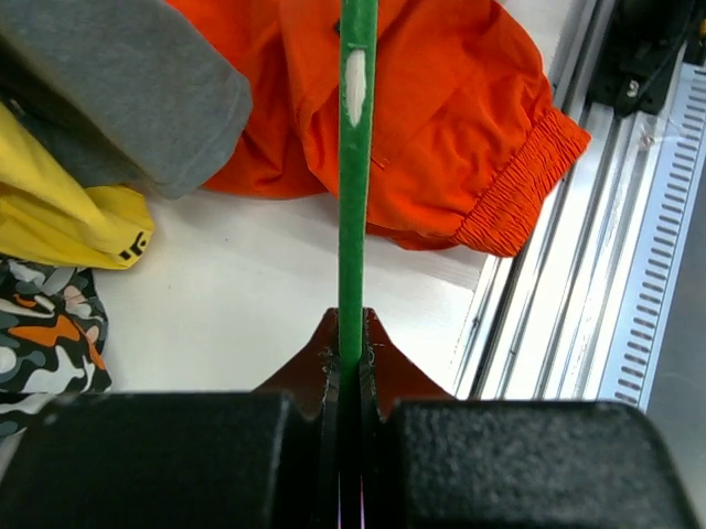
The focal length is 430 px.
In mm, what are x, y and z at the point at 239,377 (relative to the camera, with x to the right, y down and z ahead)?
(-102, 95, 375)

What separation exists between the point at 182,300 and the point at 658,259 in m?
0.43

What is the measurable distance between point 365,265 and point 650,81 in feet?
1.06

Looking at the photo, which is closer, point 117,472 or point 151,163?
point 117,472

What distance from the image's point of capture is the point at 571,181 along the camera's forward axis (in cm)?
40.6

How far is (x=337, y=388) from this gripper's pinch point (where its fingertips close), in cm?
6.7

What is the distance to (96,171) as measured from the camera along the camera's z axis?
35.7 centimetres

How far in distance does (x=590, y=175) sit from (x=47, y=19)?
420 mm

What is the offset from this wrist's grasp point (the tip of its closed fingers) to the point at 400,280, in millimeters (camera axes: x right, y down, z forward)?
(42, -6, 241)

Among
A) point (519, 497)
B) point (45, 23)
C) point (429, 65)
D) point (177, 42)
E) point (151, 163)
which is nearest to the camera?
point (519, 497)

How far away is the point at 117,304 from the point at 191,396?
1.374ft

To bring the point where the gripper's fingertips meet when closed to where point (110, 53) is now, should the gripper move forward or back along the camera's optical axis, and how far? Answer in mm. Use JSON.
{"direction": "forward", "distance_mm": 67}

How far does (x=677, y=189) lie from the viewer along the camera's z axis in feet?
1.30

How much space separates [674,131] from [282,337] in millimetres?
419

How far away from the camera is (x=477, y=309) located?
0.38 metres

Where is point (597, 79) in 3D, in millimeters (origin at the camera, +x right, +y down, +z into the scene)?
(239, -188, 425)

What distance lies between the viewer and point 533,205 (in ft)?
1.09

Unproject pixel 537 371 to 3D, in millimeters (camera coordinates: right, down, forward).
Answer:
(153, 88, 363)

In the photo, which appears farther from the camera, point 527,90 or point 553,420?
point 527,90

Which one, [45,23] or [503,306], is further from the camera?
[503,306]

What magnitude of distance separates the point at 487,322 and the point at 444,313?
0.04 meters

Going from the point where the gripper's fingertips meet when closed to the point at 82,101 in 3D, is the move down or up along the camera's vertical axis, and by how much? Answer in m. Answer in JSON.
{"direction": "up", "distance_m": 0.107}

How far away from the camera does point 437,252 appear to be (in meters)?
0.40

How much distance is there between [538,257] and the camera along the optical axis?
1.275 feet

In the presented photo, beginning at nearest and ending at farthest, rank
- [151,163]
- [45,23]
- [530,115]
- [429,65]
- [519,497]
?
1. [519,497]
2. [45,23]
3. [151,163]
4. [429,65]
5. [530,115]

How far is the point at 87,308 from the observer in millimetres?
377

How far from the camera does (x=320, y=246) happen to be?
0.40 meters
